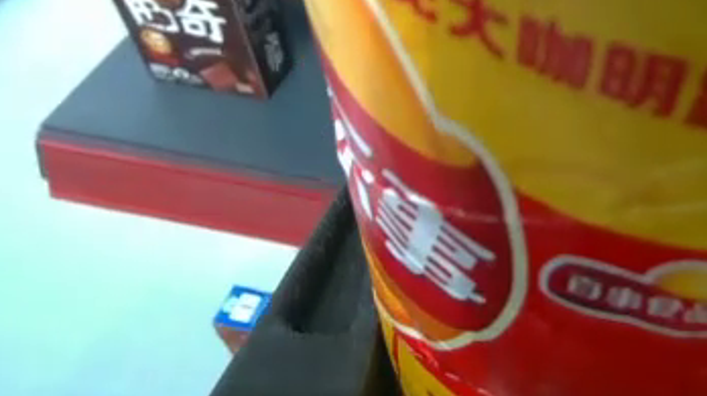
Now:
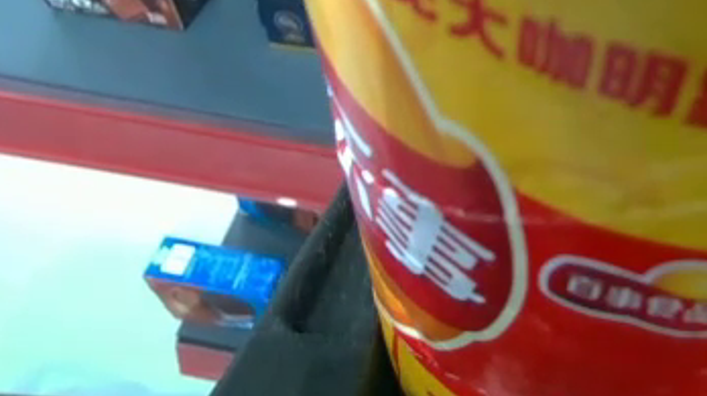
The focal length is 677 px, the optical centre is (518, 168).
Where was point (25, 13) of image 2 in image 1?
[132, 84]
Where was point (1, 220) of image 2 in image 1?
[79, 266]
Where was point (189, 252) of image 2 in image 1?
[256, 301]
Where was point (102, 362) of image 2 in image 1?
out of view
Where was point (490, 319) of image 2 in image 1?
on the gripper
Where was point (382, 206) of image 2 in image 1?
on the gripper
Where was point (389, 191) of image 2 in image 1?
on the gripper
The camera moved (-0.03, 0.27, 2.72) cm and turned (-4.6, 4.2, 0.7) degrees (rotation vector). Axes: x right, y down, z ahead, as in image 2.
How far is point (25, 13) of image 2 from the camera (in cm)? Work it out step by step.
In image 1: (132, 84)
Lens distortion: too large to triangulate
Depth ≈ 38.9 cm
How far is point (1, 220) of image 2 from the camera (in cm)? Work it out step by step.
In image 1: (79, 266)
Lens distortion: too large to triangulate
Depth ≈ 126.6 cm
